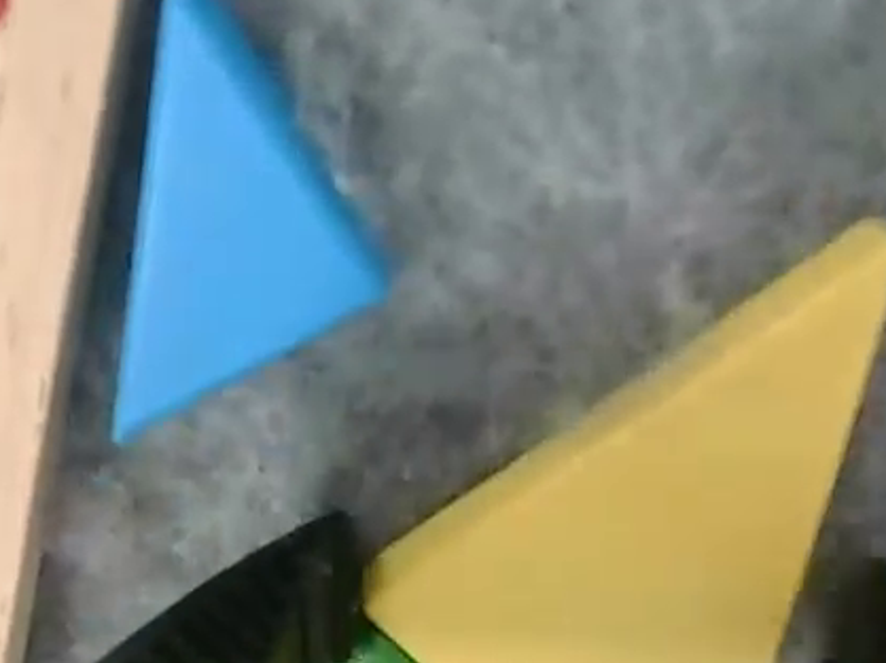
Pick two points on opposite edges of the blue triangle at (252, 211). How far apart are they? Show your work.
Physical span ≈ 2.0 cm
Edges: (140, 198), (355, 223)
Span in pixels = √((355 - 140)² + (223 - 198)²) = 216 px
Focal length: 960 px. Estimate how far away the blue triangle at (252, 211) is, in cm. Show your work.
Depth = focal length × physical span / span in pixels = 960 × 2.0 / 216 = 8.9 cm
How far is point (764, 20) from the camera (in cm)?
8.9
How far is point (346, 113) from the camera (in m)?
0.094
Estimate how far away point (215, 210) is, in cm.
8.9
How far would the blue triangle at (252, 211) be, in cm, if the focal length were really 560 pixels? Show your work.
Depth = focal length × physical span / span in pixels = 560 × 2.0 / 216 = 5.2 cm
